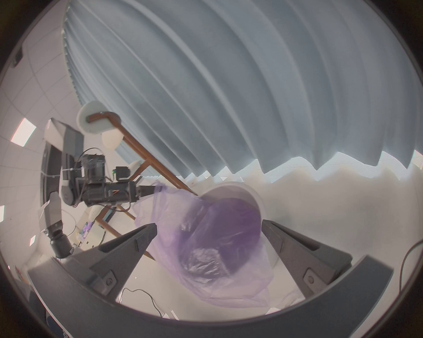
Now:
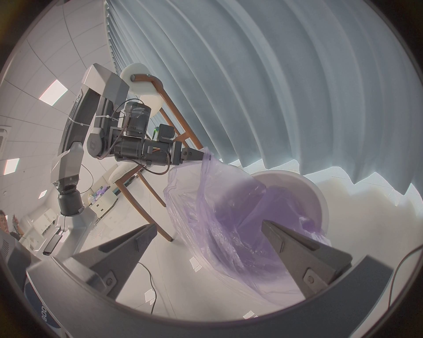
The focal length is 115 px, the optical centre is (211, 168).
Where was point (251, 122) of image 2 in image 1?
[205, 136]
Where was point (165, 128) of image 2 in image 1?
[120, 169]
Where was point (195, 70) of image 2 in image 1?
[146, 96]
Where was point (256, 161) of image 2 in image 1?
[223, 168]
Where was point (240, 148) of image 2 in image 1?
[204, 160]
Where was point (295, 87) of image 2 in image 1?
[233, 97]
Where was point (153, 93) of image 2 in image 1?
[112, 128]
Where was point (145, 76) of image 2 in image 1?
[100, 114]
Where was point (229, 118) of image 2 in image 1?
[187, 135]
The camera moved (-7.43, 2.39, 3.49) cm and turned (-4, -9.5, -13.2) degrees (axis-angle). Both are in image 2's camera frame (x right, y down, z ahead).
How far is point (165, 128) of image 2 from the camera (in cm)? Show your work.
Same point in image 1: (120, 169)
Lens distortion: too large to triangulate
Depth by eye ~ 23.6 cm
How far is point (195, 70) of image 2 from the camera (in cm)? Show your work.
Same point in image 1: (146, 96)
Lens distortion: too large to triangulate
Depth by eye ~ 45.4 cm
